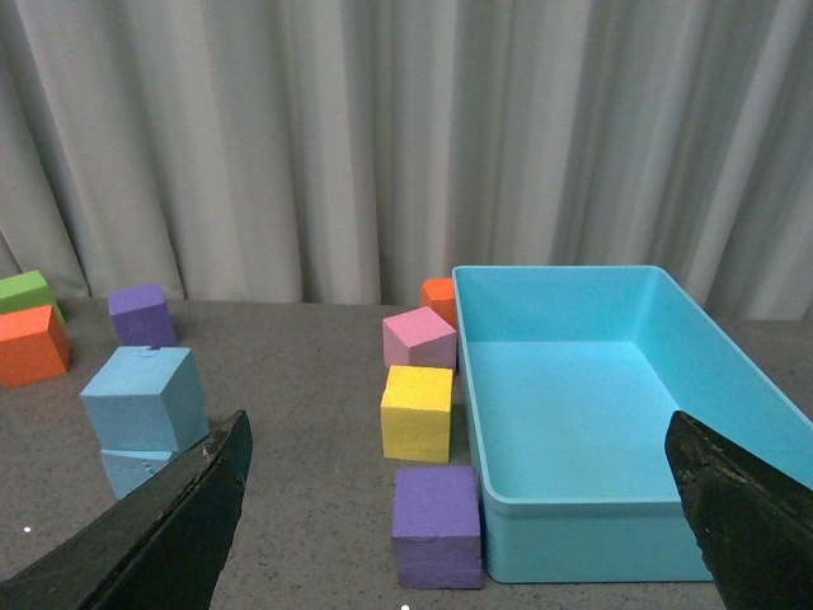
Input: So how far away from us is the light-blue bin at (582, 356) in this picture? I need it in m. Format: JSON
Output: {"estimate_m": 0.60}
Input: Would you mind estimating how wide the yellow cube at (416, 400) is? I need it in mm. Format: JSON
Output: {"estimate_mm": 59}
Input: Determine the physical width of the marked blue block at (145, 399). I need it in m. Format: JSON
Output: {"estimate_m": 0.09}
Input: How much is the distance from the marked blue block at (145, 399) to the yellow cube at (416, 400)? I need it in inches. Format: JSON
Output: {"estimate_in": 8}
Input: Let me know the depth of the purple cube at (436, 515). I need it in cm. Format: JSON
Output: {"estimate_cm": 34}
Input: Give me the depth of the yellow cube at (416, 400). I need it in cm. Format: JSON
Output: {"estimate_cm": 44}
